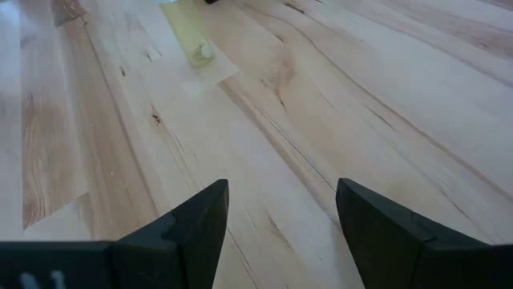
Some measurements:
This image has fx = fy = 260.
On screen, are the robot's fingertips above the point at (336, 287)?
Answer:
yes
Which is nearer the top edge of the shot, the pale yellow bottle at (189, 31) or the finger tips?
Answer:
the pale yellow bottle at (189, 31)
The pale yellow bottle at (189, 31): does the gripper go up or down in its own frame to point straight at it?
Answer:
up
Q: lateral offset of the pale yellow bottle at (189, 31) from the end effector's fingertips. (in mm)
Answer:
left: 62
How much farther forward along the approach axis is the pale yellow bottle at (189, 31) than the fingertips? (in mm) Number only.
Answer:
119
